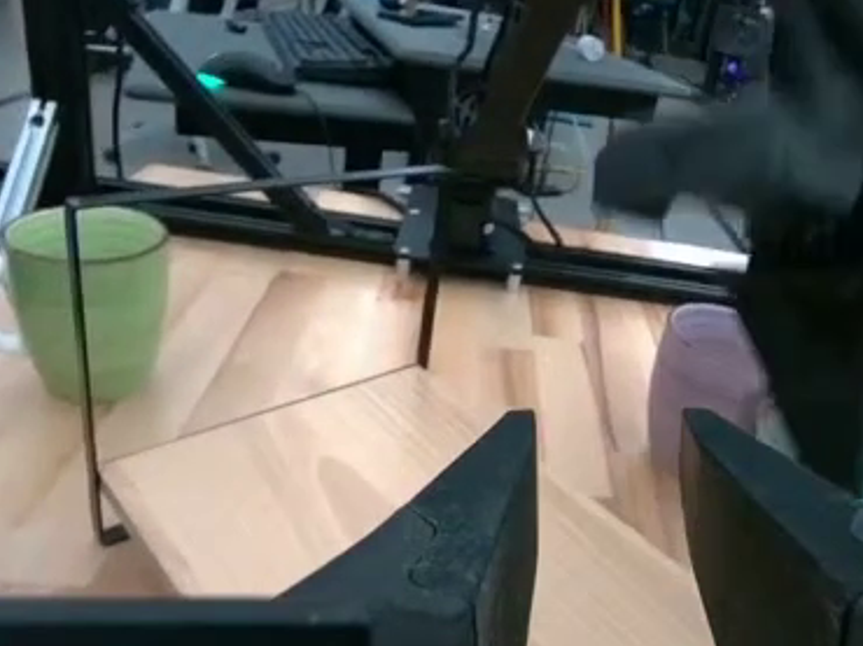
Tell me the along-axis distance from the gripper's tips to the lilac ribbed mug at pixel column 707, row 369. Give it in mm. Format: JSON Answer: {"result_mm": 342}
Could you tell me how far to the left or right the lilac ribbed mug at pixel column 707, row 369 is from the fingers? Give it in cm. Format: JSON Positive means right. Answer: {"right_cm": 9.1}
